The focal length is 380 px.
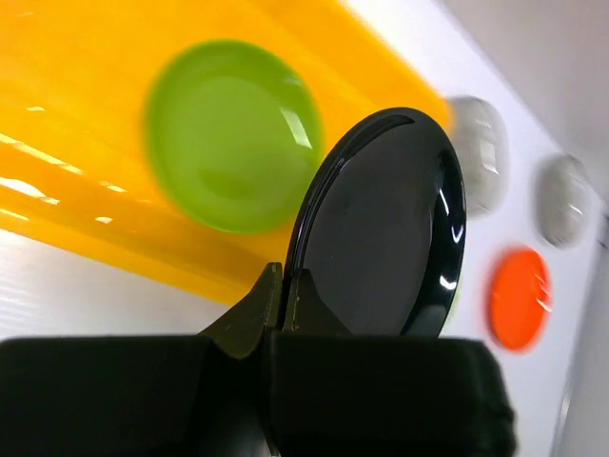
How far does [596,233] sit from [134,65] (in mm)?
810

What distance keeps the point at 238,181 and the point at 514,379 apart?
527mm

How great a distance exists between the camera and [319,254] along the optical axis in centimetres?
15.8

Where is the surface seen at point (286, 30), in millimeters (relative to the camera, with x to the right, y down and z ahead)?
(-15, -172, 318)

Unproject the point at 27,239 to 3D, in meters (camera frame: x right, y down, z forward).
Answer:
(-0.177, 0.005, 0.235)

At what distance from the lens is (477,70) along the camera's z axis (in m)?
0.477

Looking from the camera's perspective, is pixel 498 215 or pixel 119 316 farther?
pixel 498 215

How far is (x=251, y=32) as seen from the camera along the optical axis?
0.307 m

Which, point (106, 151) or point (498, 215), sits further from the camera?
point (498, 215)

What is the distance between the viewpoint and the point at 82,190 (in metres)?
0.248

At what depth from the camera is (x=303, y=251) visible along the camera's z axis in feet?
0.434

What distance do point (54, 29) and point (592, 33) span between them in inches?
19.99

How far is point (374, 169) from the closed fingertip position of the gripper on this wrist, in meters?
0.065

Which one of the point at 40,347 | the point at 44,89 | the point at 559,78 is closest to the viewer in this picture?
the point at 40,347

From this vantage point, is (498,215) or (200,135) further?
(498,215)

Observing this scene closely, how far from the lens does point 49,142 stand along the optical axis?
23.8 centimetres

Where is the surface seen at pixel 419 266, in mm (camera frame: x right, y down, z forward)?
(70, 21, 228)

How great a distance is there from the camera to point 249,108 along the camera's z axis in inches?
11.95

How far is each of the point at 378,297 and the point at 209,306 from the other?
0.508 feet

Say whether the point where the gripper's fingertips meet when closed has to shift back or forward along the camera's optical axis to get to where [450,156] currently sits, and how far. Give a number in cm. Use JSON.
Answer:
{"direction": "forward", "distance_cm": 6.8}

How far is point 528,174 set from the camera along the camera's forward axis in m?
0.556

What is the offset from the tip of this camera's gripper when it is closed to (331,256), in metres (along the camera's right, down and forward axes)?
(0.018, -0.006, 0.016)

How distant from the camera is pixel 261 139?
1.017 feet

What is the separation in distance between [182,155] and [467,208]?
1.193ft

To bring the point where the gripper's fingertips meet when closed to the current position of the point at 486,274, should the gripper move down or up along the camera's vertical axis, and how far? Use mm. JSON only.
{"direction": "down", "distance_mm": 42}

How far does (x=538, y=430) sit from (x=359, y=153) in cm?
68.5

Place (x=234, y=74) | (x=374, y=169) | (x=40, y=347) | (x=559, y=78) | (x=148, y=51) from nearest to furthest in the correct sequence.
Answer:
(x=40, y=347)
(x=374, y=169)
(x=148, y=51)
(x=234, y=74)
(x=559, y=78)
